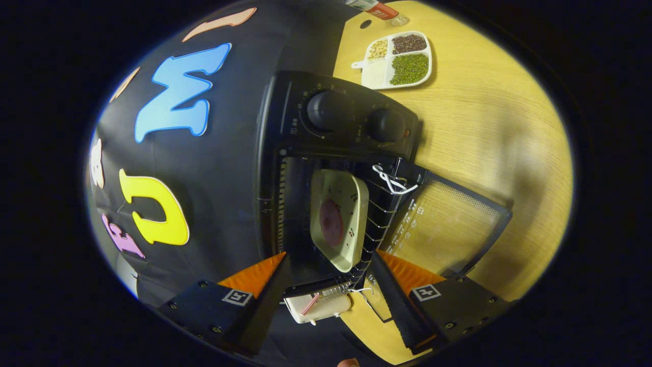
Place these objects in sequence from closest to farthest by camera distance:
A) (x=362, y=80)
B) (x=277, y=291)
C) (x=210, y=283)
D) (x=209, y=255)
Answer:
(x=210, y=283), (x=277, y=291), (x=362, y=80), (x=209, y=255)

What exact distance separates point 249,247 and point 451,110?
2.381 feet

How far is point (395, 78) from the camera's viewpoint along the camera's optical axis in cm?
18.1

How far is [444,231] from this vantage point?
0.492 ft

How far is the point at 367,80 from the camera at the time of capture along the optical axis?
0.772ft

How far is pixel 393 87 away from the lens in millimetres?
186

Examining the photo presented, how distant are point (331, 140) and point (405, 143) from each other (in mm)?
98

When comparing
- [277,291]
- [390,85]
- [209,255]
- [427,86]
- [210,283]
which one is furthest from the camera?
[209,255]

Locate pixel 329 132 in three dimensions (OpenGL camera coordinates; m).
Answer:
(0.001, 0.051, -0.127)

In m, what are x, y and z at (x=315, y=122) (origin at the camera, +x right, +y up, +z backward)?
(-0.010, 0.056, -0.114)

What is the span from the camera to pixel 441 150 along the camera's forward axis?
0.519 feet

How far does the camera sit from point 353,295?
1.064 ft

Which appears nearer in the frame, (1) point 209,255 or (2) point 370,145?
(2) point 370,145

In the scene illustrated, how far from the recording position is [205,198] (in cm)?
41.5

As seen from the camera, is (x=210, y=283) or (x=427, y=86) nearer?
(x=210, y=283)

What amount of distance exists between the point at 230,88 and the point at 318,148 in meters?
0.39

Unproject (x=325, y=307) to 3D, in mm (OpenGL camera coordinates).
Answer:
(-6, -320, -285)

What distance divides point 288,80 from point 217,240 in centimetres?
65.1

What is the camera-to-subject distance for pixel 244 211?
50.7 cm

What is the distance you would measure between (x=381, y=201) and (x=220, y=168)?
0.44m

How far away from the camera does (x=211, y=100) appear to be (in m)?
0.29

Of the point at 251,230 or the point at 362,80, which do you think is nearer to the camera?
the point at 362,80

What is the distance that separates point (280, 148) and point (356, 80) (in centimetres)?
29.8
